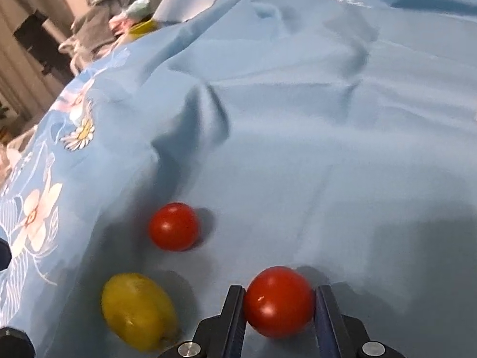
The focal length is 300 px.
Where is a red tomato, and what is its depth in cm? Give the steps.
Location: (277, 299)
Endpoints: (254, 327), (304, 278)
Span in the image = √((304 − 254)² + (327 − 278)²) = 70 px
Real span ≈ 2.7 cm
Depth = focal length × real span ÷ span in the image = 300 × 2.7 ÷ 70 = 11.6 cm
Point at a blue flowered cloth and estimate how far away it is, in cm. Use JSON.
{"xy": [363, 121], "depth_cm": 17.4}
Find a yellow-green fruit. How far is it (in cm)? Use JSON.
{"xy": [138, 312], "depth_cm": 11.5}
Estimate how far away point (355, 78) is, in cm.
16.8
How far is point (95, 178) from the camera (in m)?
0.21
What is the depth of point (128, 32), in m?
0.47
